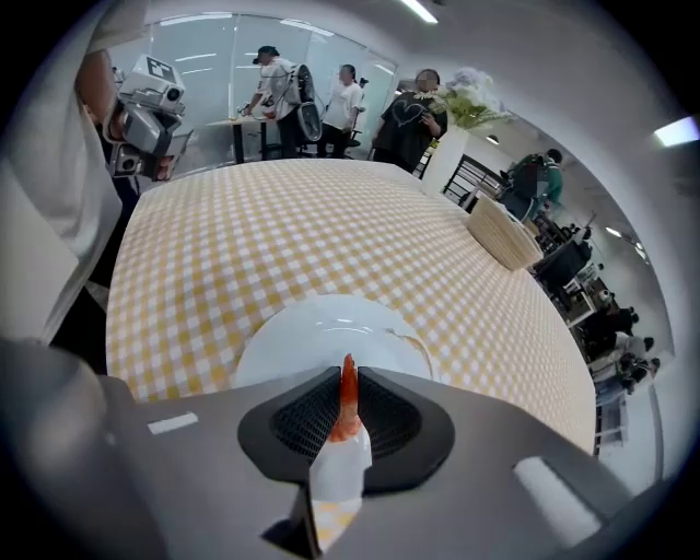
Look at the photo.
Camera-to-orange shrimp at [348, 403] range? ~0.096 meters
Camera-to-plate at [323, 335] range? ~0.126 meters
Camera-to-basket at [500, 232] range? ~0.292 meters
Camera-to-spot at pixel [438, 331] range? ~0.163 meters
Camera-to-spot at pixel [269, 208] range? ~0.216 meters
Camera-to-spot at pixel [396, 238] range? ~0.245 meters
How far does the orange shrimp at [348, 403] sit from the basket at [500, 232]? ~0.445 meters
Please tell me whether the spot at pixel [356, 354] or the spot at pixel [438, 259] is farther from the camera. the spot at pixel [438, 259]
